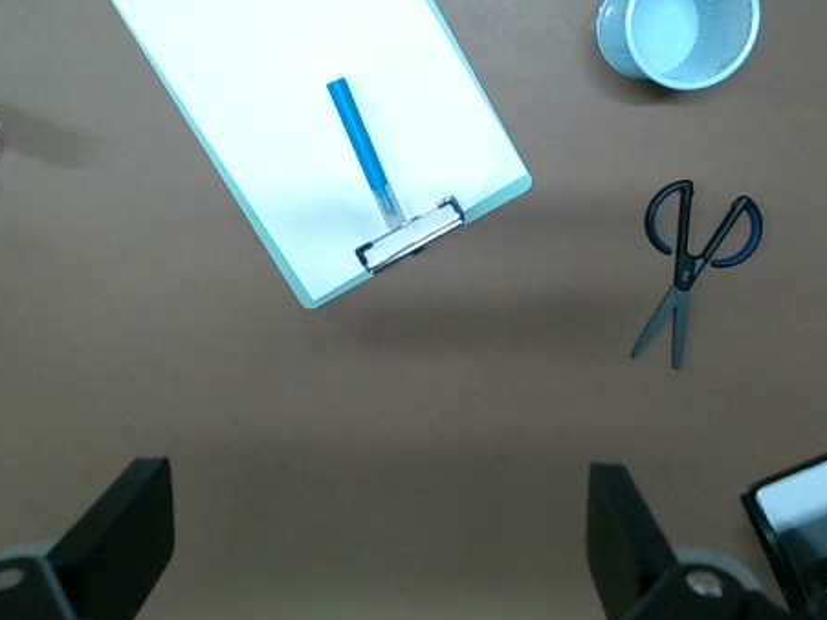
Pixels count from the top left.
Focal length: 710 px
In the gripper's own frame, what is the left/right and up/down move toward the blue marker, in inches? 1.9 inches left, 3.6 inches up
How far forward, along the gripper's axis, is the blue marker from the tips of the jaws, in inches? 16.2 inches
